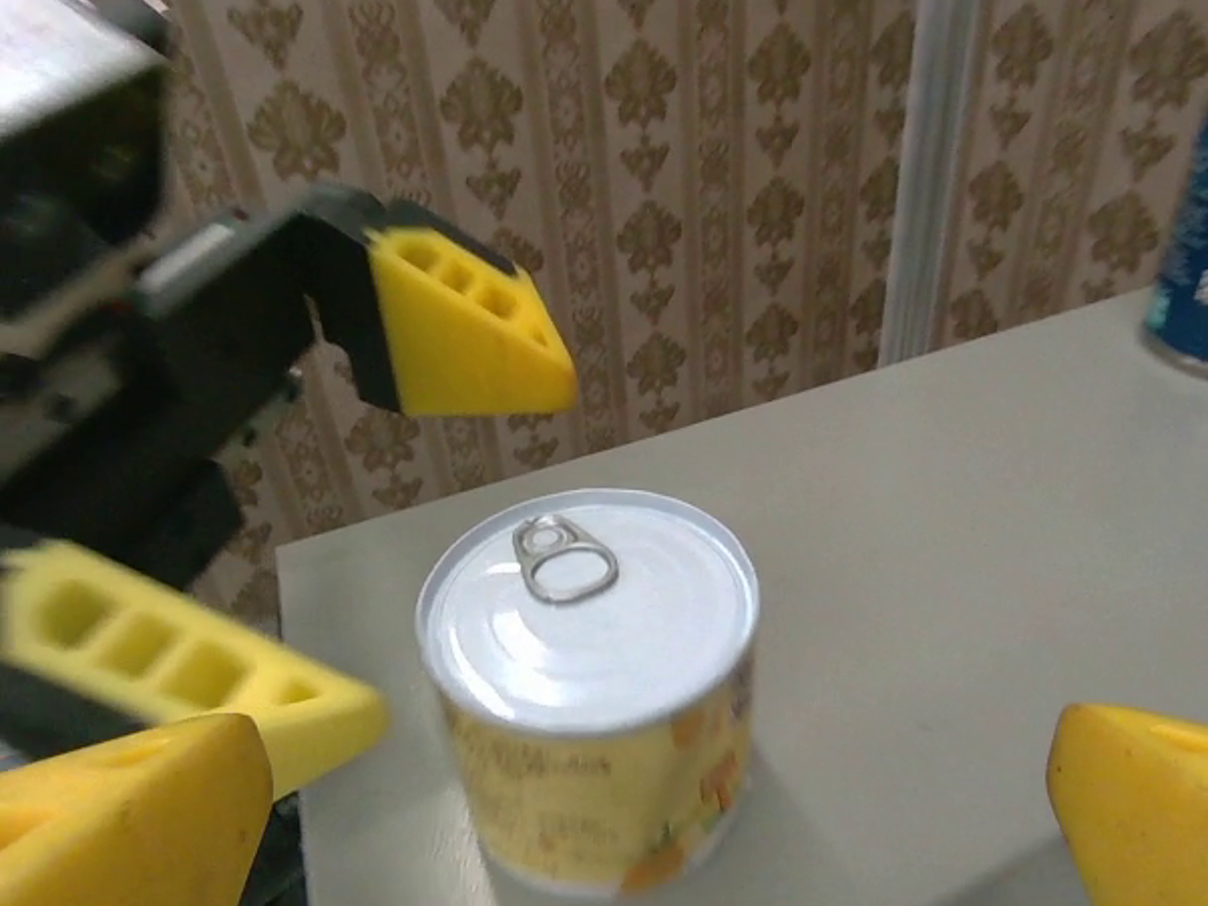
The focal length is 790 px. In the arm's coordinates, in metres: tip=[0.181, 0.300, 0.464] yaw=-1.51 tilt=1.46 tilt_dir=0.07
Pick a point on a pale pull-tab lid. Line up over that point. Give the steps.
Pale pull-tab lid: pixel (543, 539)
Going straight down, the gripper lands: below the image
Offset right in the image ≈ -0.028 m
Offset up in the image ≈ 0.092 m
Image right, in the arm's axes = (cos(yaw), sin(yaw)) = (cos(-1.51), sin(-1.51)) = (0.061, -0.998)
Image up, in the arm's axes = (-sin(yaw), cos(yaw)) = (0.998, 0.061)
Move = offset right · image right + offset up · image up = -0.028 · (0.061, -0.998) + 0.092 · (0.998, 0.061) = (0.090, 0.034) m
Target = tip + move = (0.181, 0.300) + (0.090, 0.034) = (0.271, 0.334) m
Length of the move = √(0.090² + 0.034²) = 0.096 m
Lined up already (within 0.02 m)? 0.096 ≥ 0.02, so no
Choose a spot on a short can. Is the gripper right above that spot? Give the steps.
Short can: pixel (587, 621)
Going straight down, the gripper lands: below the image
Offset right in the image ≈ -0.016 m
Offset up in the image ≈ 0.063 m
Image right, in the arm's axes = (cos(yaw), sin(yaw)) = (cos(-1.51), sin(-1.51)) = (0.061, -0.998)
Image up, in the arm's axes = (-sin(yaw), cos(yaw)) = (0.998, 0.061)
Move = offset right · image right + offset up · image up = -0.016 · (0.061, -0.998) + 0.063 · (0.998, 0.061) = (0.062, 0.020) m
Target = tip + move = (0.181, 0.300) + (0.062, 0.020) = (0.243, 0.320) m
Length of the move = √(0.062² + 0.020²) = 0.065 m
Lined up (within 0.02 m)? 0.065 ≥ 0.02, so no
